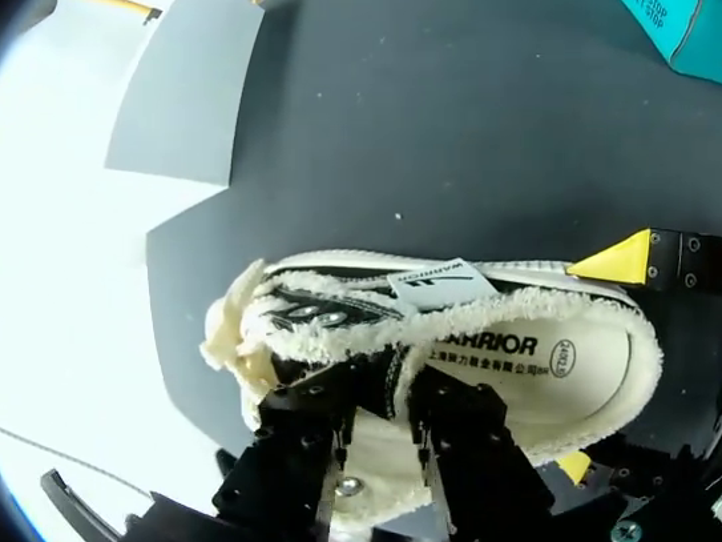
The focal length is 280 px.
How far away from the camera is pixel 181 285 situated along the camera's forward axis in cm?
34.1

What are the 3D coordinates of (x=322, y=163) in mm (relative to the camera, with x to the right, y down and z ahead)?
(-29, -79, 197)

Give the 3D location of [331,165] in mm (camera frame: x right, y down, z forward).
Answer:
(-22, -75, 193)

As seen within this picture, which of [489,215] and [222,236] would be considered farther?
[222,236]

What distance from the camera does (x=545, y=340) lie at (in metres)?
0.100

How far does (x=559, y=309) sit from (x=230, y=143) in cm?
31.7

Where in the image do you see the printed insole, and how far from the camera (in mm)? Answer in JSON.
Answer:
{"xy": [545, 362], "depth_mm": 99}

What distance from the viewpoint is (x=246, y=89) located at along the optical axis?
0.840ft

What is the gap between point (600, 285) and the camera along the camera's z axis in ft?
0.246

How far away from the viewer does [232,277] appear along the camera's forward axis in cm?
26.2

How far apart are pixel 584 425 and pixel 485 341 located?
0.063 m

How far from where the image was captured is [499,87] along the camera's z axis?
0.416 feet

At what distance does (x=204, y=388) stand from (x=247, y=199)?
274 millimetres

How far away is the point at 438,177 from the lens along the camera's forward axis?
0.152 m

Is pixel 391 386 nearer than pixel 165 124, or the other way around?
pixel 391 386

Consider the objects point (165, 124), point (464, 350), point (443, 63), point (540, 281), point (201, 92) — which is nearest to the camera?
point (540, 281)

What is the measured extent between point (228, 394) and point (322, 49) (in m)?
0.383

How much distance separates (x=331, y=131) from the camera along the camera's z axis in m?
0.192
